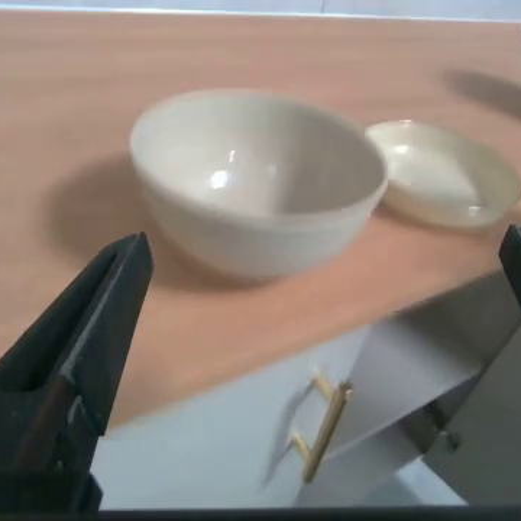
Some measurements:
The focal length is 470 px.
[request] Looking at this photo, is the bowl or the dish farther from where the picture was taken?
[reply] the dish
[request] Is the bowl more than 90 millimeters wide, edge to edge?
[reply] yep
